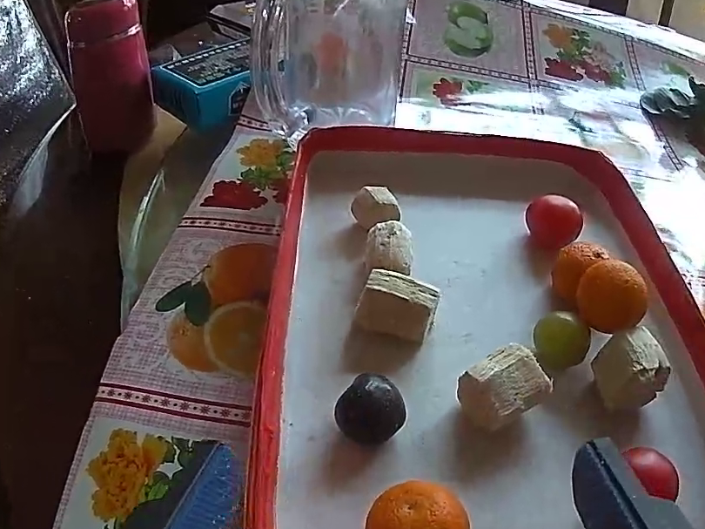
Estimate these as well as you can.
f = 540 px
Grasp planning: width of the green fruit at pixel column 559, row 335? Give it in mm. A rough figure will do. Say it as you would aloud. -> twenty-seven millimetres
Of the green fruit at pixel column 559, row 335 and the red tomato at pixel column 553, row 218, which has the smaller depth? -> the green fruit
